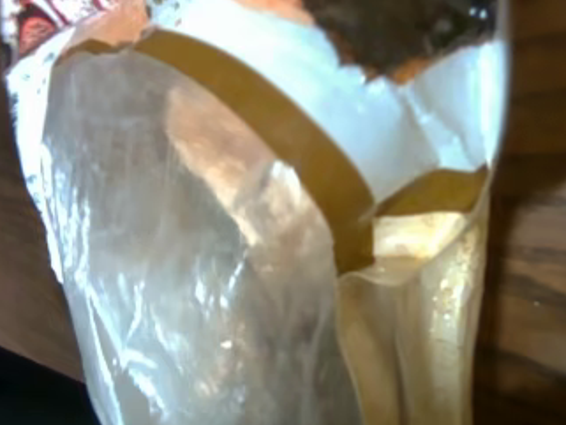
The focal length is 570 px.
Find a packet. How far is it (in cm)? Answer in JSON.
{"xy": [258, 113], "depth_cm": 8.3}
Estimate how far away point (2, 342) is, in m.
0.319
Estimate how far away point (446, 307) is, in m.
0.084
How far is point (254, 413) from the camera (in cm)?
7.9
